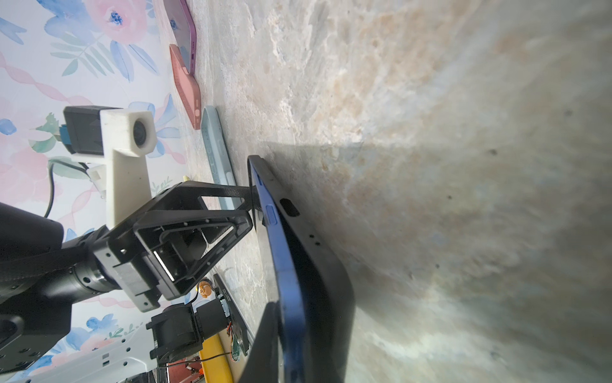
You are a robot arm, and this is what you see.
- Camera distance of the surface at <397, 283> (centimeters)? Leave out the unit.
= 10.1
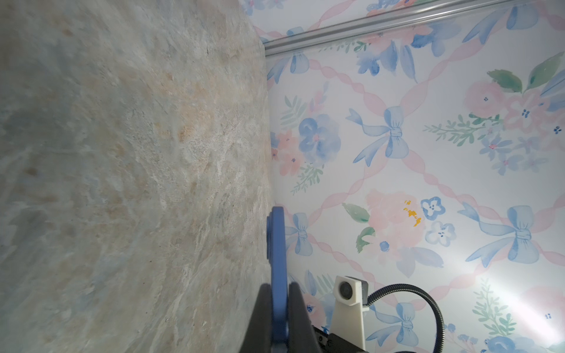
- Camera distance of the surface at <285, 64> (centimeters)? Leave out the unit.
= 64.5
